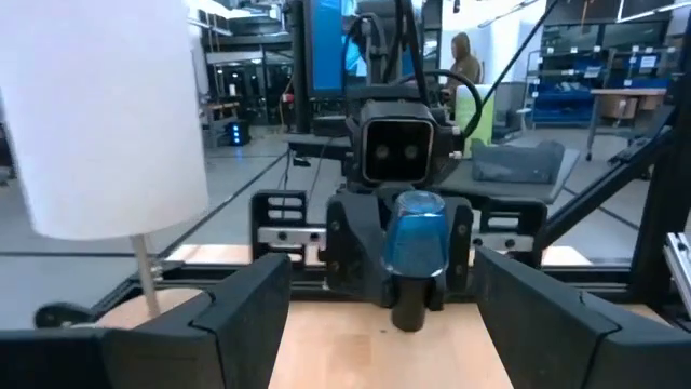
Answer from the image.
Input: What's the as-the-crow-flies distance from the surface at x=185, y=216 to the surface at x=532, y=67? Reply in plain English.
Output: Around 557.4 cm.
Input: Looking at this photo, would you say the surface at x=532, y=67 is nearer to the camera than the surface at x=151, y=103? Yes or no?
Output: no
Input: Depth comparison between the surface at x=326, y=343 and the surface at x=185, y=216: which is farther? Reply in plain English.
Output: The surface at x=326, y=343 is further away.
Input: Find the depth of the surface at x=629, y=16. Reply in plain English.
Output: 456.7 cm or so.
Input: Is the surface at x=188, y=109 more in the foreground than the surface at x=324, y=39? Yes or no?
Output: yes
